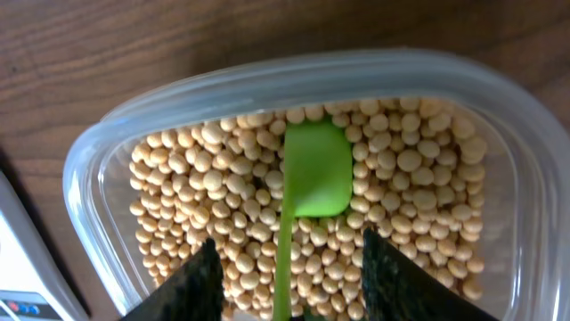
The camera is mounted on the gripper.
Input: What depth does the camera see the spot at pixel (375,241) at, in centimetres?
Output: Depth: 8.3 cm.
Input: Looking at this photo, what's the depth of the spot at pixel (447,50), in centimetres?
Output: Maybe 12.4 cm.
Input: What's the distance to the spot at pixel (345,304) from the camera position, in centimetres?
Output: Depth: 12.0 cm.
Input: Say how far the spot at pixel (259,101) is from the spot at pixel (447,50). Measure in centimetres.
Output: Roughly 9.4 cm in a straight line.
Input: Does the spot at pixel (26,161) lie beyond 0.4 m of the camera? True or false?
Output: False.
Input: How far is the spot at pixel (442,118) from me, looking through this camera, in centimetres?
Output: That's 8.8 cm.
